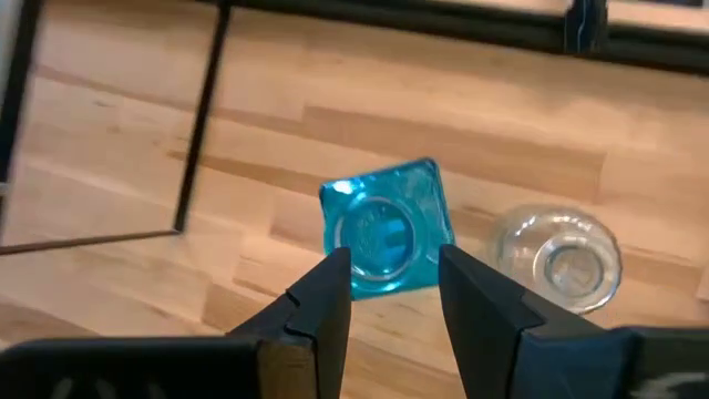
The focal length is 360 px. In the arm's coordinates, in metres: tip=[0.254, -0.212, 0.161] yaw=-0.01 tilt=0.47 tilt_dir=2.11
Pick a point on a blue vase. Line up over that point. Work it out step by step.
Blue vase: pixel (384, 210)
Spot straight below the gripper: (417, 245)
Offset right in the picture ≈ -0.015 m
Offset up in the picture ≈ 0.016 m
Picture right, in the arm's axes = (cos(yaw), sin(yaw)) = (cos(-0.01), sin(-0.01)) = (1.000, -0.010)
Picture up, in the arm's axes = (-sin(yaw), cos(yaw)) = (0.010, 1.000)
Move = offset right × picture right + offset up × picture up = -0.015 × (1.000, -0.010) + 0.016 × (0.010, 1.000) = (-0.015, 0.016) m
Target = tip + move = (0.254, -0.212) + (-0.015, 0.016) = (0.239, -0.196) m
Distance to move = √((-0.015)² + 0.016²) = 0.022 m
Lined up before the move (within 0.02 m)? 0.022 ≥ 0.02, so no
